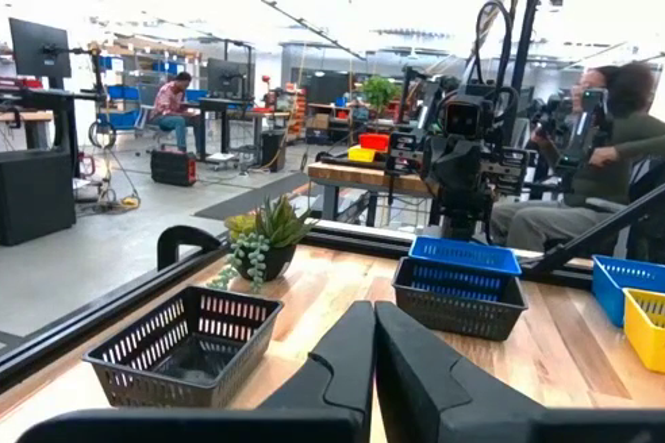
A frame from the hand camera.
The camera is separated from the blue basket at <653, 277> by 64.2 cm.
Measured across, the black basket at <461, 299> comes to 14.3 cm.
